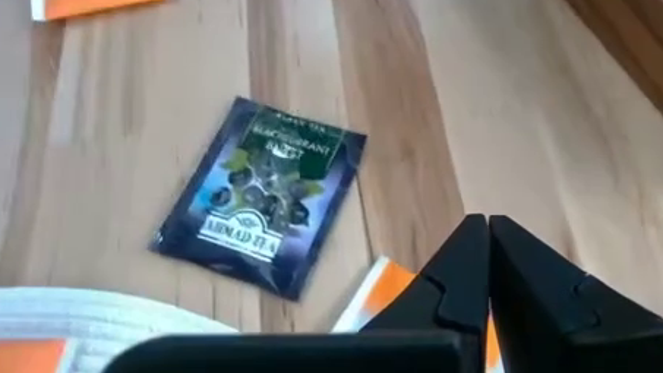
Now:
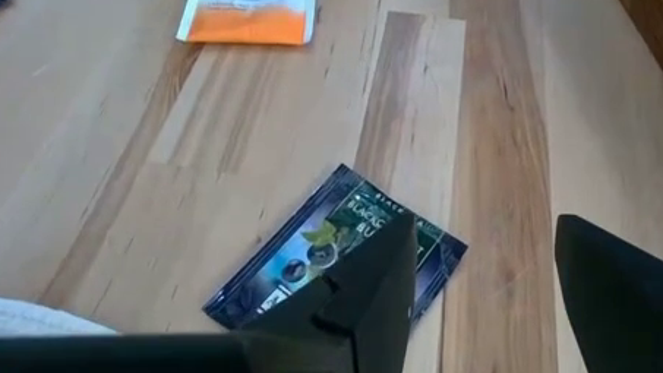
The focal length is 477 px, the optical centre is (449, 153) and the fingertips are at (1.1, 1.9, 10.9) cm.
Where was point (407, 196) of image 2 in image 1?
[305, 108]
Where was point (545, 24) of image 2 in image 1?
out of view
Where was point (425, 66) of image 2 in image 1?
out of view
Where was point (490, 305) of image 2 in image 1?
[397, 175]
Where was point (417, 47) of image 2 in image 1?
out of view
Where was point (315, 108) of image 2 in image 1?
[199, 54]
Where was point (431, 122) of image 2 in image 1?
[310, 38]
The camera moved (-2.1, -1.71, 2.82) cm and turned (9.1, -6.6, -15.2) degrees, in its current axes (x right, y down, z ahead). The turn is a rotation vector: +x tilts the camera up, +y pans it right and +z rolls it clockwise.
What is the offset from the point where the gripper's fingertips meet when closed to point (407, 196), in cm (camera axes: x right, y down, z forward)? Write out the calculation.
Same point in image 1: (305, 108)
Lens distortion: small
Corrected for the turn = (305, 108) rotated by (-9.1, 6.6, 15.2) degrees = (370, 155)
Shift in y = 155 - 196 = -41 px
Pixels from centre = 155 - 153 = 2 px
Depth = (focal length * move down - pixels from centre * move ahead) / shift = (477 * (-1.71) - 2 * 2.82) / (-41) = (-815.67 - 5.64) / (-41) = -821.31 / (-41) = 20.0 cm
Right of the camera = (x - centre x) * depth / focal length = (407 - 449) * 20.0 / 477 = -1.8 cm
Down from the camera = (y - centre y) * depth / focal length = (196 - 153) * 20.0 / 477 = 1.8 cm
Offset = (right, down, depth) - fingertips = (-1.8, 1.8, 20.0) - (1.1, 1.9, 10.9) = (-2.9, -0.1, 9.1) cm
Between the fingers? no
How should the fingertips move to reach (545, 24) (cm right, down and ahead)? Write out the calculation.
Same point in image 1: out of view, so can't triangulate
Depth ≈ 27.2 cm
Right of the camera = (x - centre x) * depth / focal length = (545 - 449) * 27.2 / 477 = 5.5 cm
Down from the camera = (y - centre y) * depth / focal length = (24 - 153) * 27.2 / 477 = -7.4 cm
Offset = (right, down, depth) - fingertips = (5.5, -7.4, 27.2) - (1.1, 1.9, 10.9) = (4.4, -9.3, 16.3) cm
Between the fingers? no
